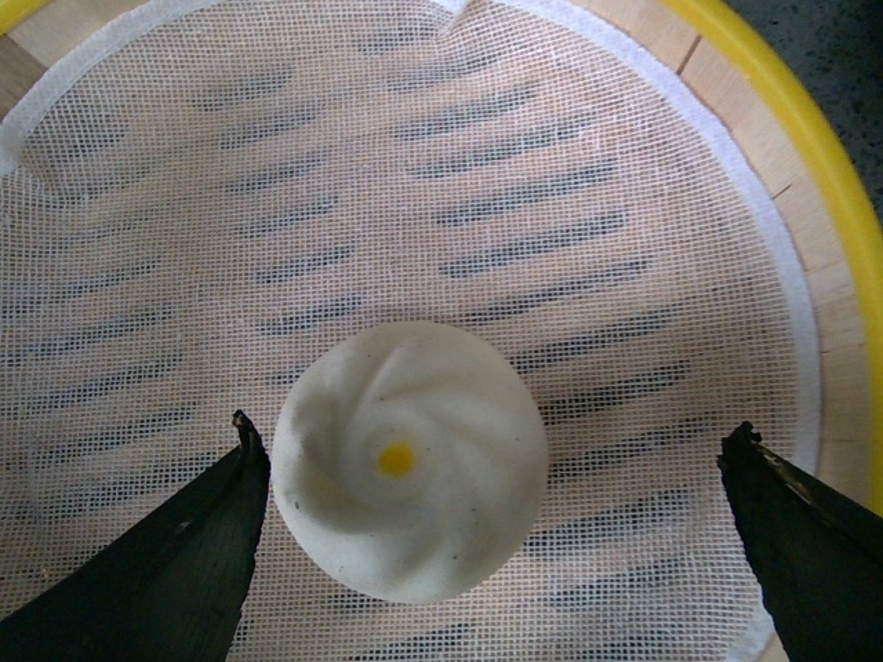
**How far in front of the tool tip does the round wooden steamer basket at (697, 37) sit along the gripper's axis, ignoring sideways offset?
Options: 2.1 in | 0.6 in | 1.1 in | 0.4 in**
2.1 in

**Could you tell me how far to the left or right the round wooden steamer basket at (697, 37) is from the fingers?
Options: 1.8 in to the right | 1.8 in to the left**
1.8 in to the right

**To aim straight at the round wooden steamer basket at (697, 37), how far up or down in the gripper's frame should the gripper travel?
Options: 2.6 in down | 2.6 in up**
2.6 in up

